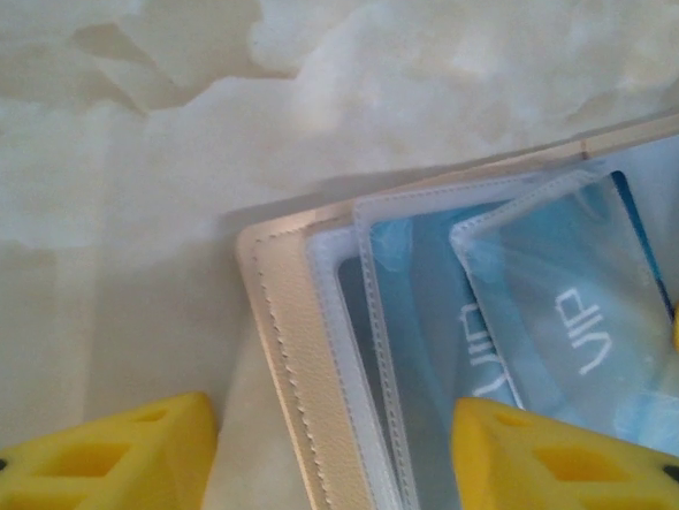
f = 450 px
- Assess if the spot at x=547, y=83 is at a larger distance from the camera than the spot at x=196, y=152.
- yep
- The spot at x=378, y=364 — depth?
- 0.100 metres
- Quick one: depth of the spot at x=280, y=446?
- 0.099 metres
